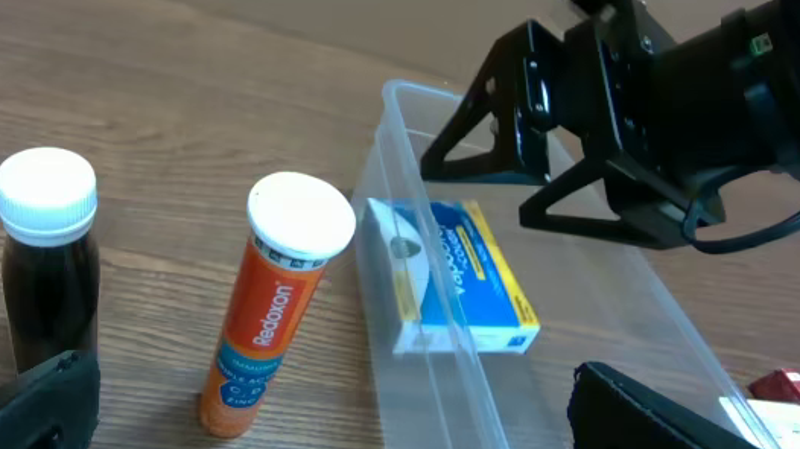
(1) From the TCP, which is closer: the container located at (472, 407) or the dark bottle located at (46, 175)? Tell me briefly.
Solution: The nearer one: the container.
